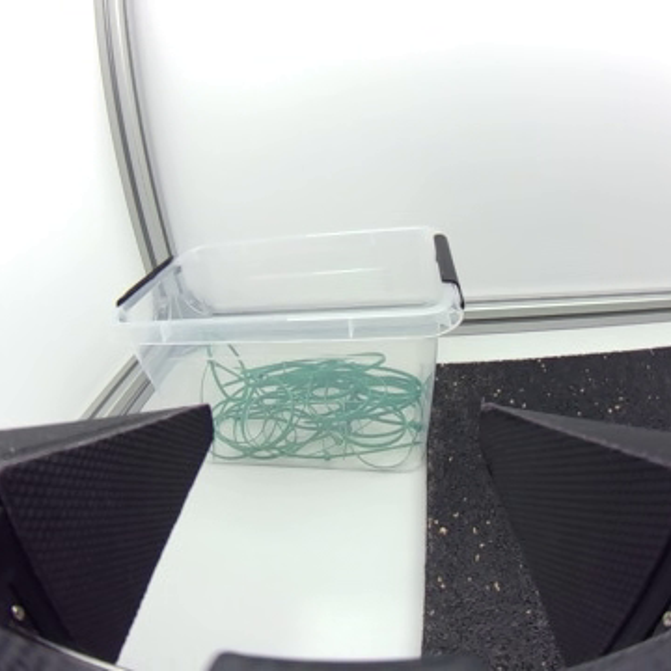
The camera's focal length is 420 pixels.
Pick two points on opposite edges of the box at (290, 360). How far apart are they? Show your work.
Physical span ~ 23.2 cm
Opposite edges: (290, 237), (290, 465)
Span in the image = 465 - 237 = 228 px
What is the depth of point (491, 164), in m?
0.49
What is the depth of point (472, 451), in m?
0.35
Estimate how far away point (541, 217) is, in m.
0.52
